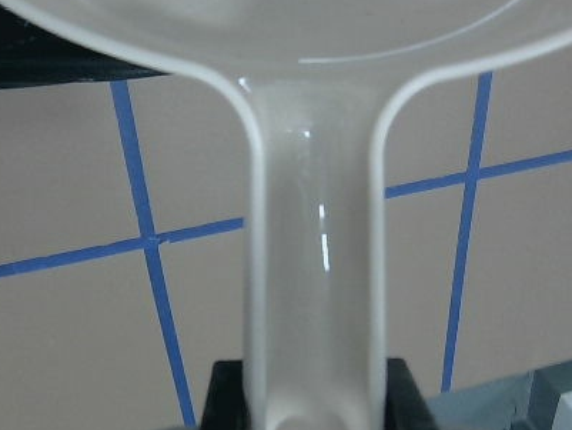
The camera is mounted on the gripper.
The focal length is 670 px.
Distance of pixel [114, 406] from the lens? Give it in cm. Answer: 50.2 cm
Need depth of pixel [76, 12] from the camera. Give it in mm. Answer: 176 mm
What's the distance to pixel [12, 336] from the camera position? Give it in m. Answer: 0.440 m
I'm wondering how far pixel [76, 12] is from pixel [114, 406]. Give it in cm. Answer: 38.9 cm
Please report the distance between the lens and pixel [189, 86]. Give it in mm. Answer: 386 mm
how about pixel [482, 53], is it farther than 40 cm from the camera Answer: No
